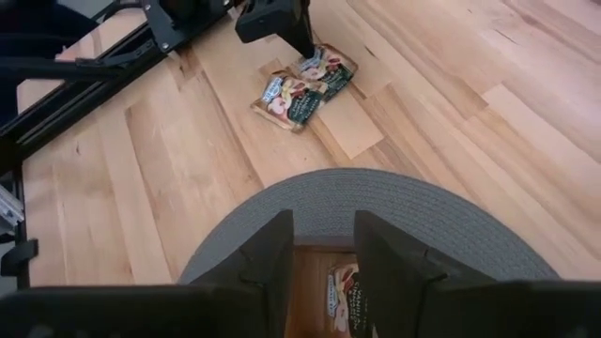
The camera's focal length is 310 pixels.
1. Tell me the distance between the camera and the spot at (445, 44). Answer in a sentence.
The distance between the camera and the spot at (445, 44) comes out to 12.7 inches.
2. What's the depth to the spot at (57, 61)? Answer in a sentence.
The estimated depth of the spot at (57, 61) from the camera is 16.0 inches.
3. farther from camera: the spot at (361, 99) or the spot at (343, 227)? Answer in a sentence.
Checking the spot at (361, 99) against the spot at (343, 227), the farther from the camera turns out to be the spot at (361, 99).
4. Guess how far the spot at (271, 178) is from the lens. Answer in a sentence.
Measured from the camera, the spot at (271, 178) is 13.1 inches away.
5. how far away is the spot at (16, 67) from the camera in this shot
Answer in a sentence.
The range from the camera to the spot at (16, 67) is 14.9 inches.
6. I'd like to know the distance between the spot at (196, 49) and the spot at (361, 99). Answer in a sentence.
Taking depth into account, the spot at (196, 49) and the spot at (361, 99) are 10.5 inches apart.
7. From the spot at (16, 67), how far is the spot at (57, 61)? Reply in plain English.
Straight-line distance, the spot at (16, 67) to the spot at (57, 61): 1.7 inches.
